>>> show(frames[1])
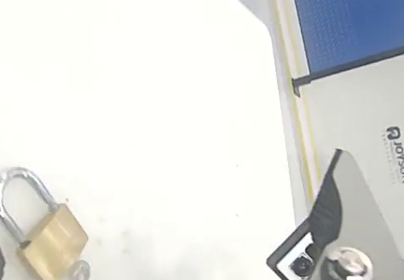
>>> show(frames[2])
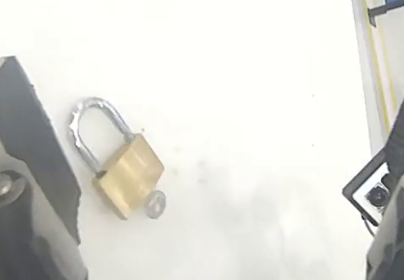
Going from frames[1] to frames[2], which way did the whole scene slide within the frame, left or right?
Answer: right
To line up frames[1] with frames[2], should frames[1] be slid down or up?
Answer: up
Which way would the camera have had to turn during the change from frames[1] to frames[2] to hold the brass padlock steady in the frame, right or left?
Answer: right
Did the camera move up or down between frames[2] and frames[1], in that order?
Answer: up
